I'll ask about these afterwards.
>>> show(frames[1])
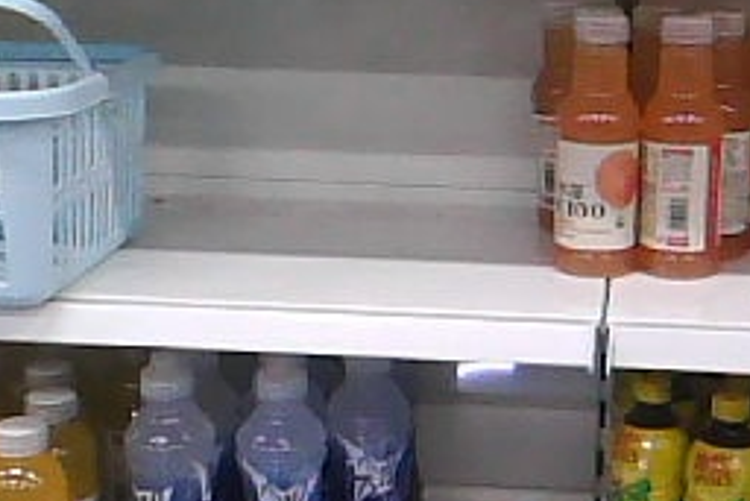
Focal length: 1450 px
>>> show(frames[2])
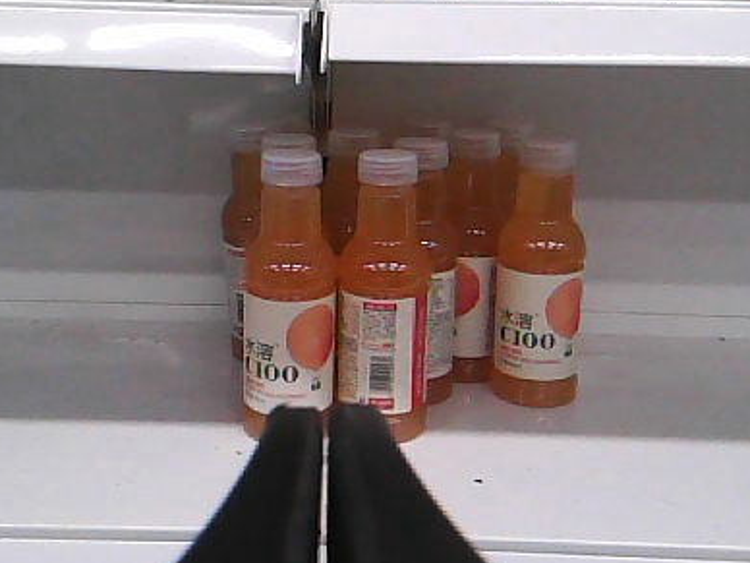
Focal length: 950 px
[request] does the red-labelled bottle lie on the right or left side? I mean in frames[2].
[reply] right
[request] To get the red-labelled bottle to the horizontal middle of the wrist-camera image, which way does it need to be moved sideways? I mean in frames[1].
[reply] left
